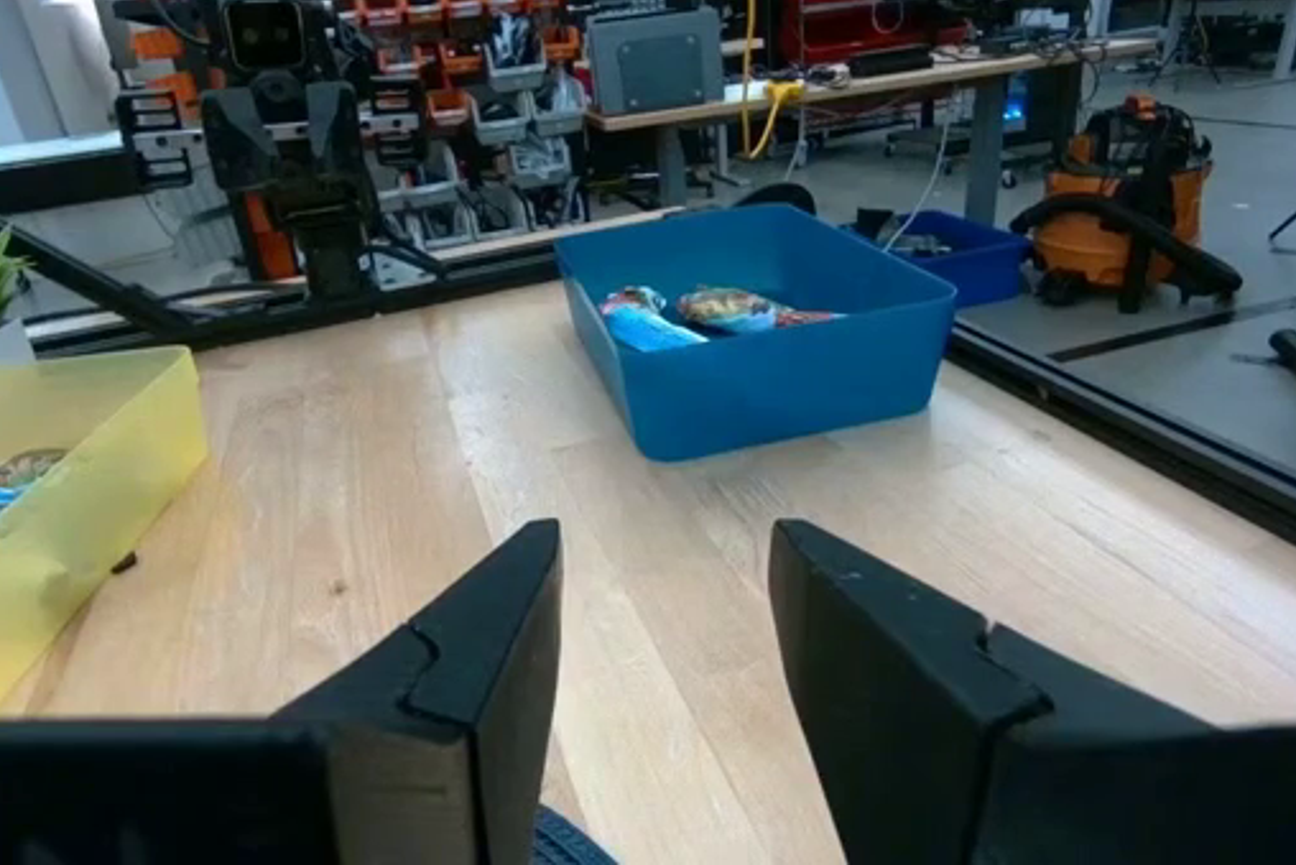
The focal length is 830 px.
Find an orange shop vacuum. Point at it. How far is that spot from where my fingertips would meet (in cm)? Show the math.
Where the fingertips would meet: pixel (665, 550), depth ~ 10.9 cm
Orange shop vacuum: pixel (1113, 225), depth ~ 233.8 cm
Ahead = object depth - fingertip depth = 233.8 - 10.9 = 222.9 cm
Right of the fingertips ~ 148.9 cm
Down from the fingertips ~ -53.9 cm
Straight-line distance = sqrt(ahead**2 + right**2 + down**2) = sqrt(222.9**2 + 148.9**2 + (-53.9)**2) = 273.4 cm
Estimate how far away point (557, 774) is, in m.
0.277
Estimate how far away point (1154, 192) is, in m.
2.287
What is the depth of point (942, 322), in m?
0.433
